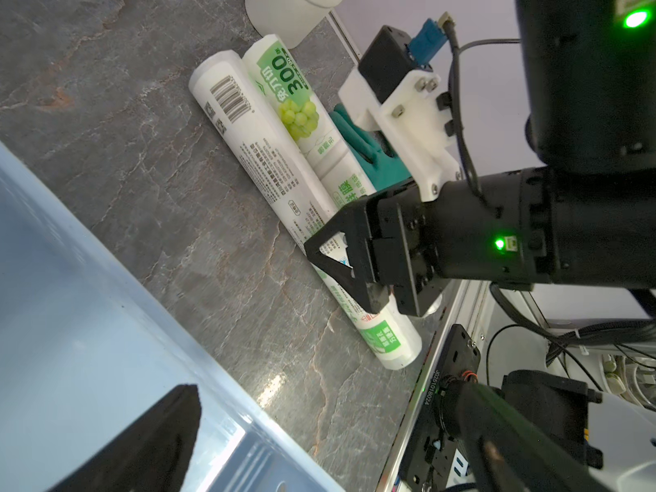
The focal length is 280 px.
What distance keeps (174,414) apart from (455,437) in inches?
14.13

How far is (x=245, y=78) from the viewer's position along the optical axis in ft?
0.697

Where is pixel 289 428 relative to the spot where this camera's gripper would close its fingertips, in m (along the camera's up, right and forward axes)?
(-0.095, -0.031, 0.138)

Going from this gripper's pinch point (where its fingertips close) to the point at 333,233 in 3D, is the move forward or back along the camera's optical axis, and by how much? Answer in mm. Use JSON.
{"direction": "forward", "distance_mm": 61}

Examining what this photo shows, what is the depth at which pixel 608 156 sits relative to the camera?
0.284ft

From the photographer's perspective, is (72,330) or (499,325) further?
(499,325)

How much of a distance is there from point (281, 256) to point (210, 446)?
0.476ft

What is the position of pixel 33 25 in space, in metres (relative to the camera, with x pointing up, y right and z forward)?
(0.138, -0.197, 0.178)

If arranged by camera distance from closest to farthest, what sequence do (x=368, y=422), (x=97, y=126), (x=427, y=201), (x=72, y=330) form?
(x=427, y=201), (x=72, y=330), (x=97, y=126), (x=368, y=422)

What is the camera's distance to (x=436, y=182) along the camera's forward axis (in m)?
0.131

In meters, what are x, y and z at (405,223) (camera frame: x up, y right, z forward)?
(0.010, 0.036, 0.130)

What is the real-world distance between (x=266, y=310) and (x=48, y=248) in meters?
0.148

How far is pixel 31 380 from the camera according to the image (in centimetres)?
15.3

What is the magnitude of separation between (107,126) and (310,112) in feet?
0.506

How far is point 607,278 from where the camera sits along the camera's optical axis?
0.104 m

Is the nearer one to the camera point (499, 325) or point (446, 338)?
point (446, 338)

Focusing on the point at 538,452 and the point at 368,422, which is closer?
the point at 538,452

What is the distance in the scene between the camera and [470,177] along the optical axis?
120 millimetres

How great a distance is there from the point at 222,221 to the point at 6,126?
5.35 inches

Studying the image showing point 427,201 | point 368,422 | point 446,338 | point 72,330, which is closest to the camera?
point 427,201

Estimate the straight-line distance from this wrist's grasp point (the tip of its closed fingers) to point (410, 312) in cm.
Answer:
6.3

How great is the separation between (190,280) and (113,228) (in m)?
0.060

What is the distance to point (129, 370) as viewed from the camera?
17.8 centimetres

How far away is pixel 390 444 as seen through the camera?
0.968 feet

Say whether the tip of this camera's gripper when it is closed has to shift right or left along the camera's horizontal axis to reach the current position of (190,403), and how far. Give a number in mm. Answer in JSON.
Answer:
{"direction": "left", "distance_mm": 45}

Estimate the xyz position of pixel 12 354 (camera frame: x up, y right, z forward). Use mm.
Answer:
(-56, -175, 150)

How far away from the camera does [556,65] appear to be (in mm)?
81
